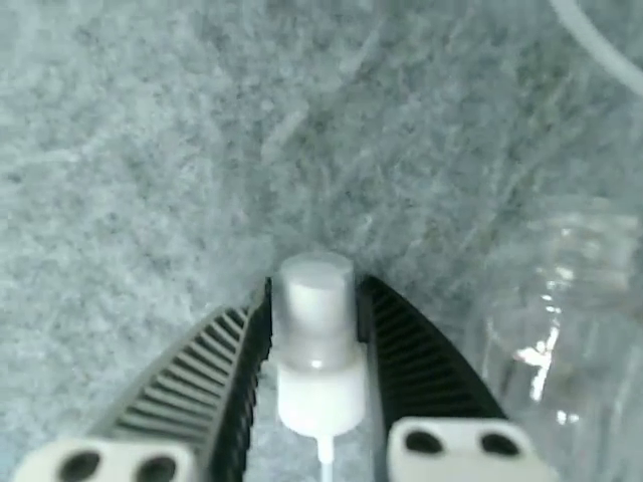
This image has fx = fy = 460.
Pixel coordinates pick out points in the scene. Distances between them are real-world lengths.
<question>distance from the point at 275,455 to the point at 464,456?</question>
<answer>10.1 cm or so.</answer>
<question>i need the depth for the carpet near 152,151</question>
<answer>I'd estimate 12.0 cm.</answer>
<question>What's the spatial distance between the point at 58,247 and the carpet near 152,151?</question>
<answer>Close to 4.1 cm.</answer>
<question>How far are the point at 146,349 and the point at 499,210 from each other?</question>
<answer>They're about 11.3 cm apart.</answer>
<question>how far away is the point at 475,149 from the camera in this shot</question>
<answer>Roughly 11.7 cm from the viewpoint.</answer>
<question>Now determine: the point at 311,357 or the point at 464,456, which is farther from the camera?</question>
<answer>That's the point at 311,357.</answer>
